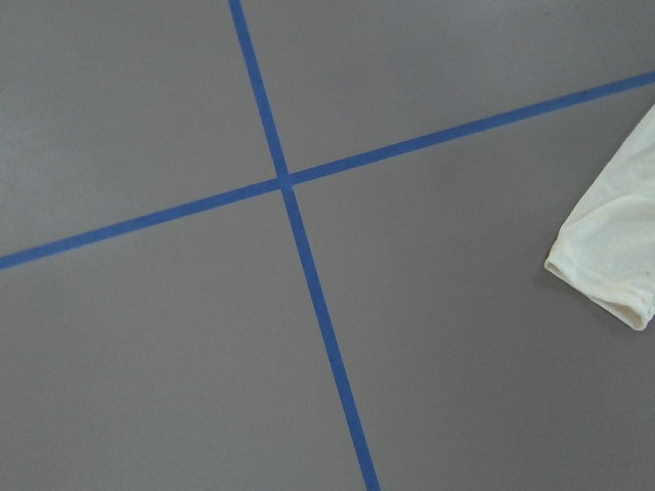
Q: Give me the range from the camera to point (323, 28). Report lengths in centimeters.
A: 41.4 cm
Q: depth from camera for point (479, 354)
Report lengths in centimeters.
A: 37.9 cm
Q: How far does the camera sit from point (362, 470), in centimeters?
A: 36.8 cm
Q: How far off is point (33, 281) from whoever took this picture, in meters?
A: 0.386 m
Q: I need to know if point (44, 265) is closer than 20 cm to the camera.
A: no
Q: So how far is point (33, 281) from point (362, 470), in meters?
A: 0.304 m
